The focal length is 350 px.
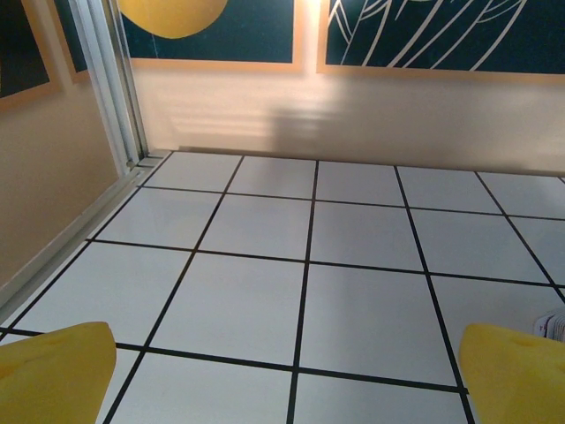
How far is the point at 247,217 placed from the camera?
352mm

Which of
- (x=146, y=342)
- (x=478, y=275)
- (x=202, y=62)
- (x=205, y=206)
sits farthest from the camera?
(x=202, y=62)

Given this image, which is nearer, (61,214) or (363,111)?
(61,214)

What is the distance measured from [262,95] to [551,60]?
0.342m

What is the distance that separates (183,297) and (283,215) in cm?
13.4

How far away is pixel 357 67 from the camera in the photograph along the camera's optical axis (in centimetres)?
43.0

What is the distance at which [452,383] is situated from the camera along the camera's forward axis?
20.9cm

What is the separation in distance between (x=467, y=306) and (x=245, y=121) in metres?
0.354

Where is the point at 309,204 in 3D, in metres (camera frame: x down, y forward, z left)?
(-0.010, 0.374, -0.031)

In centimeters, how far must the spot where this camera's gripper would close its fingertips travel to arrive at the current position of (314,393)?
13.2

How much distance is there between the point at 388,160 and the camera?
1.594ft

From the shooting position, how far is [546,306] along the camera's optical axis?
0.259m

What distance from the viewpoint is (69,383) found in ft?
0.249

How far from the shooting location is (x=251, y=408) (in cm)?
19.6

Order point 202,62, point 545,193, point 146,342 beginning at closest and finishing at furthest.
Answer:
point 146,342, point 545,193, point 202,62

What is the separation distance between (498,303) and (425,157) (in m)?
0.262

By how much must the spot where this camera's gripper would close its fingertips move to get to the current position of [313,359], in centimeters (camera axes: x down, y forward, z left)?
(5.8, 12.8, -2.0)

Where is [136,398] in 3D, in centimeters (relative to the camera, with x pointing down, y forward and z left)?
(10.7, 20.0, 8.3)

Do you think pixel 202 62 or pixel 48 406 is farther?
pixel 202 62

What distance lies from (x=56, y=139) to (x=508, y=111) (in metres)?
0.538

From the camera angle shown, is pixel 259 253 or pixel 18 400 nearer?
pixel 18 400

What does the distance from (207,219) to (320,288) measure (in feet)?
0.454

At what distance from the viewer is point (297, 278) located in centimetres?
28.1

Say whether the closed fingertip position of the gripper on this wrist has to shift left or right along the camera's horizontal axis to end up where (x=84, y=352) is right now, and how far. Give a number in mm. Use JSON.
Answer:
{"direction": "left", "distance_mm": 48}

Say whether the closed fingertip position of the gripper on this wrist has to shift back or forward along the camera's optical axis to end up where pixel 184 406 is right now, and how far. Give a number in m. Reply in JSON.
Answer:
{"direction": "forward", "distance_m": 0.103}

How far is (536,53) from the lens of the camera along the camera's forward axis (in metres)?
0.396

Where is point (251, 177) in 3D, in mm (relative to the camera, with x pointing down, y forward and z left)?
(-43, 422, 36)
